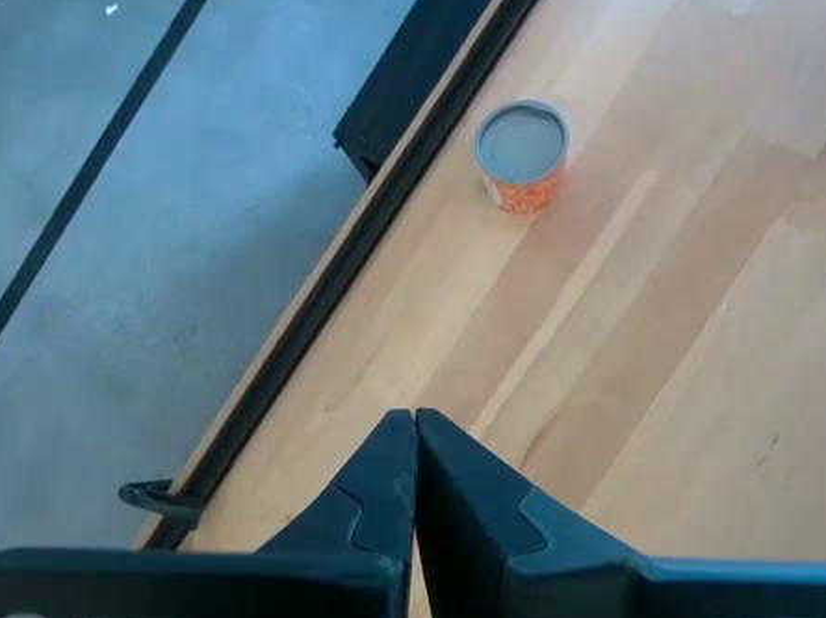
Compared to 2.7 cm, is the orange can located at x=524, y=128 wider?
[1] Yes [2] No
1
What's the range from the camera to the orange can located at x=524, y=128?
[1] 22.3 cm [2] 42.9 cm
2
